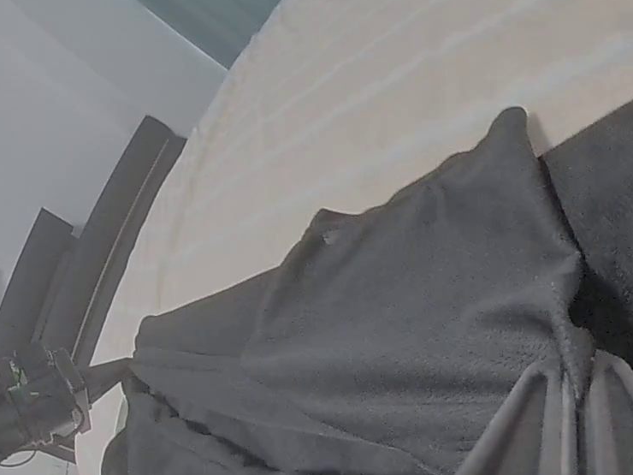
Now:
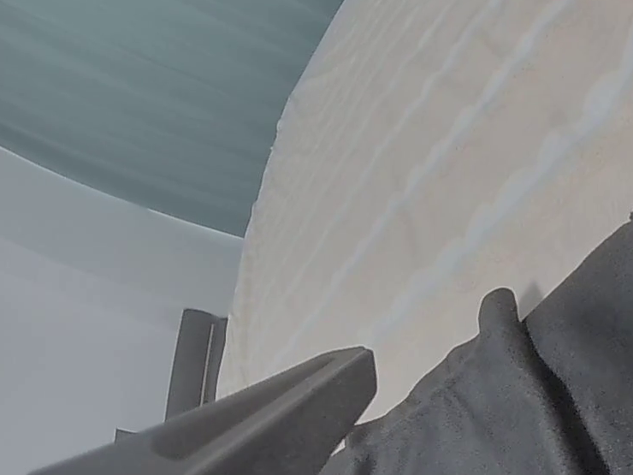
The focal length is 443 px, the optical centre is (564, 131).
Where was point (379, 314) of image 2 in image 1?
[370, 153]
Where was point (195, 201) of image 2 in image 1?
[194, 17]
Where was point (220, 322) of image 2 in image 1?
[177, 138]
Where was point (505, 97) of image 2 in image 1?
out of view
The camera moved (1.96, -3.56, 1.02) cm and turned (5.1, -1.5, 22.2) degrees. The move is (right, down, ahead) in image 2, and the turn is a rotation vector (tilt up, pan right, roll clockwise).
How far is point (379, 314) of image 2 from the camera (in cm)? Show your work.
In image 1: (370, 153)
Lens distortion: too large to triangulate
Depth by eye: about 25.3 cm
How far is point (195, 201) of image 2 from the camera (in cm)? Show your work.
In image 1: (194, 17)
Lens distortion: too large to triangulate
Depth by eye: about 184.4 cm
